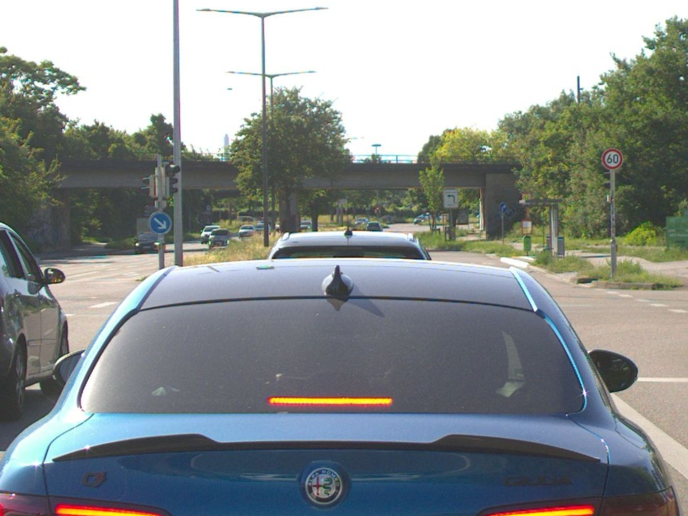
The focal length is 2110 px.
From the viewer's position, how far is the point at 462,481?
4.57 metres

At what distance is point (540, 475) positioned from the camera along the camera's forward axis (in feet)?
14.9

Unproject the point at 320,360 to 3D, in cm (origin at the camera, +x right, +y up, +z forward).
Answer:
(-5, -23, 470)

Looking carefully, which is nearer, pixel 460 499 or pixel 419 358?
pixel 460 499

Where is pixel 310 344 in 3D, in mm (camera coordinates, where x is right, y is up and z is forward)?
(-78, -205, 5020)

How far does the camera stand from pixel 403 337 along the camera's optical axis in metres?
5.12

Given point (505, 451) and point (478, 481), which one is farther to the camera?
point (505, 451)

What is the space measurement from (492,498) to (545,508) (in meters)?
0.13

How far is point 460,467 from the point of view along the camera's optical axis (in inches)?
180

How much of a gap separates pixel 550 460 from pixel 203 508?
2.64 ft

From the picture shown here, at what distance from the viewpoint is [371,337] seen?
512cm

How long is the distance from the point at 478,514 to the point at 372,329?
2.08 ft

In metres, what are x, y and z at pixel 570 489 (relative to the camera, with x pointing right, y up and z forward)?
(0.50, -0.51, 4.62)

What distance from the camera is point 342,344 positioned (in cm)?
506

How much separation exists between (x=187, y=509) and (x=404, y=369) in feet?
2.46

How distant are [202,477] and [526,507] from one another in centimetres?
71

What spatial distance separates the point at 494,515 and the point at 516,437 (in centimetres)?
40

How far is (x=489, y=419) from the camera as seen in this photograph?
4803 millimetres

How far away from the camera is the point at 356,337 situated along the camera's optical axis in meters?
5.08

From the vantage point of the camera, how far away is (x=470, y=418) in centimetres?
472

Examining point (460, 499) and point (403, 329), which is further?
point (403, 329)
